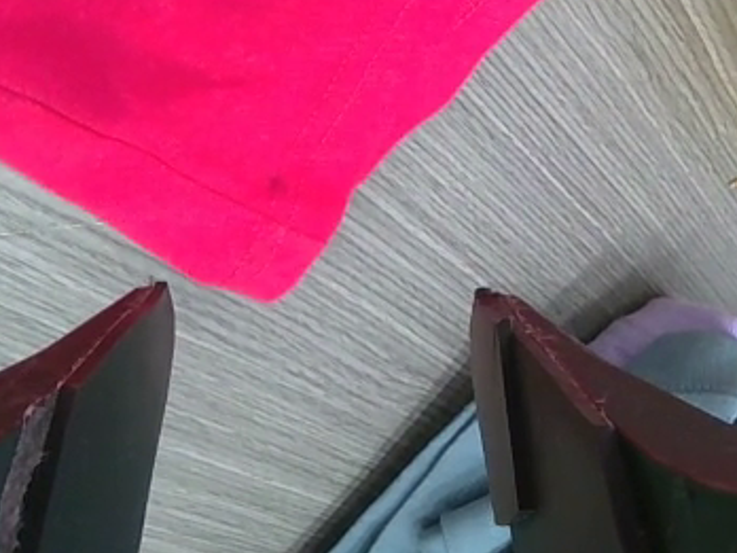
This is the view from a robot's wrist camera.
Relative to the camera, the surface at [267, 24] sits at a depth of one hundred eighty-eight millimetres.
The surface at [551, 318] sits three hundred six millimetres from the camera.
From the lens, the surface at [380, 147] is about two hundred twenty-three millimetres away.
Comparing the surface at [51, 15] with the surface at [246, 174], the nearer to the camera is the surface at [51, 15].
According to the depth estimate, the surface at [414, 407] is two hundred ninety-nine millimetres from the camera.
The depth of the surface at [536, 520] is one hundred twelve millimetres.
